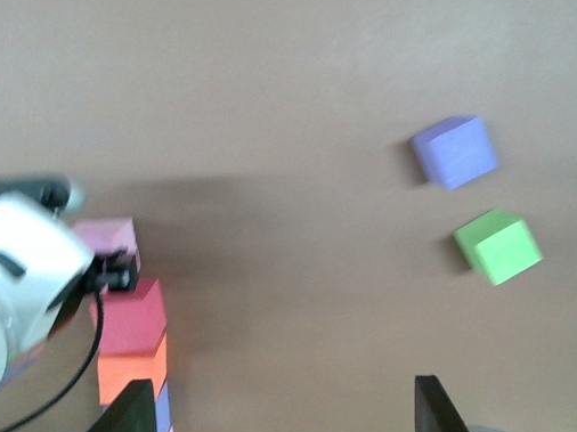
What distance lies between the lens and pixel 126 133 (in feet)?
1.644

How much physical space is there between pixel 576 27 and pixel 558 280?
0.312 meters

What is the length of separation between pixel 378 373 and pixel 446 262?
6.93 inches

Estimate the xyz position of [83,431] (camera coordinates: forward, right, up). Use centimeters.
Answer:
(59.5, -27.1, -28.6)

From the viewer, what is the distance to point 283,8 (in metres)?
0.471

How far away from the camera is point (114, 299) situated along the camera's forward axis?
1.577 feet

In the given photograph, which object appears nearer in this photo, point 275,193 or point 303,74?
point 303,74

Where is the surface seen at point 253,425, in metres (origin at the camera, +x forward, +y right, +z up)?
(0.597, -0.047, -0.285)

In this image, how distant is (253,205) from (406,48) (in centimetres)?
24.8

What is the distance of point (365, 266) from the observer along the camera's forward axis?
54.5cm

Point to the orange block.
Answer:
(131, 376)

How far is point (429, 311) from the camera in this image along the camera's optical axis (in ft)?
1.849

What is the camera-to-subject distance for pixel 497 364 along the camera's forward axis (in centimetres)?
58.6

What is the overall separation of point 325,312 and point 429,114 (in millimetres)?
273

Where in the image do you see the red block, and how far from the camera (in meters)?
[131,317], 0.482 meters

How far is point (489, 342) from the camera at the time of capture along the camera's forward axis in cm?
57.7

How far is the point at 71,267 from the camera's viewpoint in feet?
0.968

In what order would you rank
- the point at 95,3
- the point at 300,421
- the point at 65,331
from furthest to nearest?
the point at 300,421 → the point at 65,331 → the point at 95,3

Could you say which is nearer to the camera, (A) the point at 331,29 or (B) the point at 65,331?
(A) the point at 331,29
